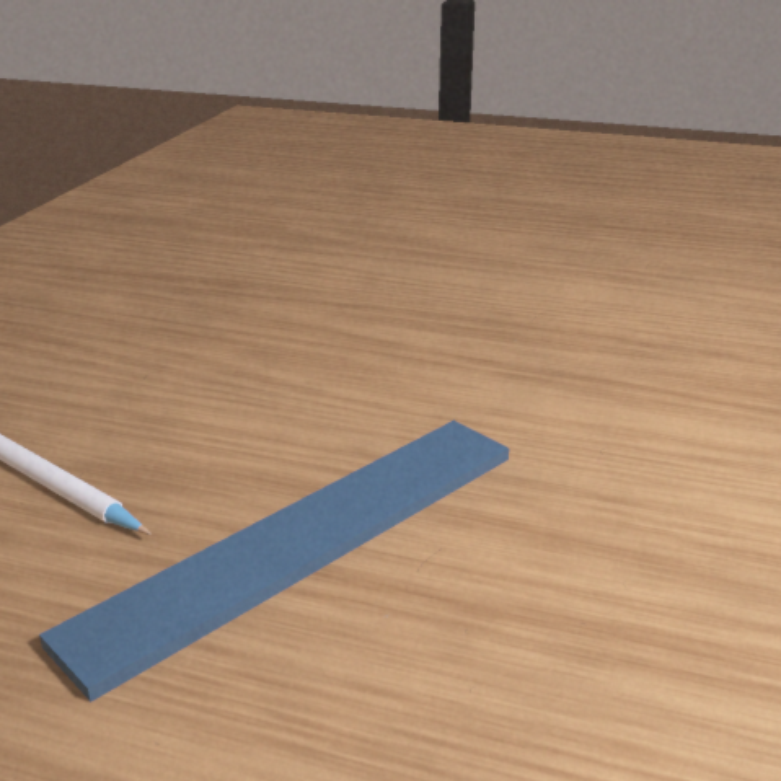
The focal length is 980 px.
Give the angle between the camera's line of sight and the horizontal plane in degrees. about 29°
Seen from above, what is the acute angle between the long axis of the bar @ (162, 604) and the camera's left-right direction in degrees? about 44°
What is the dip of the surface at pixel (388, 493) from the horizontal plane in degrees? about 0°
